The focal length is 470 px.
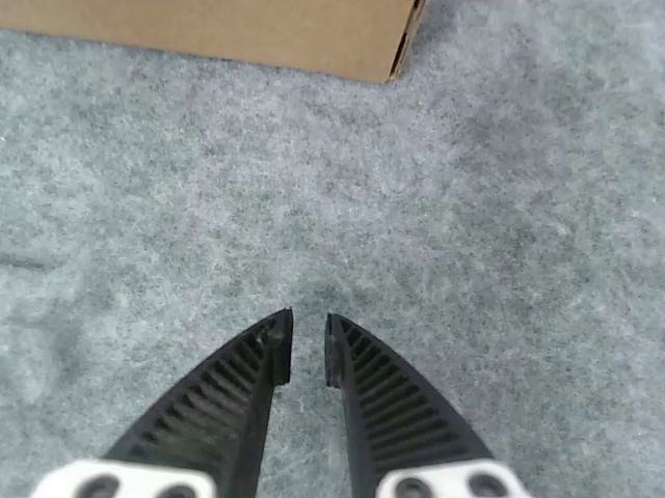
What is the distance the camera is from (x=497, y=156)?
153mm

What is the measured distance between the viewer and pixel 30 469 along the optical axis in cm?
13.5

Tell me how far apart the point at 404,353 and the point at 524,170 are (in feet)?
0.23

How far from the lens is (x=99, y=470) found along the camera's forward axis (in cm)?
6.9

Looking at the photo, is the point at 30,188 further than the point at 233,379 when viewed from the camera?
Yes

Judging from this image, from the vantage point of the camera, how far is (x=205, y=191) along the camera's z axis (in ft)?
0.49

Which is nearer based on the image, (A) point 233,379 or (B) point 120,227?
(A) point 233,379

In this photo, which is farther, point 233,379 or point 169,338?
point 169,338

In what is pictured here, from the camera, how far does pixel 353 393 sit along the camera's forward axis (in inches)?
4.10

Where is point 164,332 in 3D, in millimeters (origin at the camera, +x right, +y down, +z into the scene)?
(-54, 25, 142)

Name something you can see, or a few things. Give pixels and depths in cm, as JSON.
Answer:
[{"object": "box wall", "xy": [209, 31], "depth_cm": 14.1}]

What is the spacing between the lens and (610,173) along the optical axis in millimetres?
153

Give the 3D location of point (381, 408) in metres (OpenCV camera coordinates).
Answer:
(0.008, 0.033, 0.099)

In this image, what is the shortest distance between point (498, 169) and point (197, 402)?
114 mm

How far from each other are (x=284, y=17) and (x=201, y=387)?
10.0 cm

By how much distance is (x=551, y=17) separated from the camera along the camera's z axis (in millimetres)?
162

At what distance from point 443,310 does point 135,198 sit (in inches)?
4.03

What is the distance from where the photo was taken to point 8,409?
13.7 cm
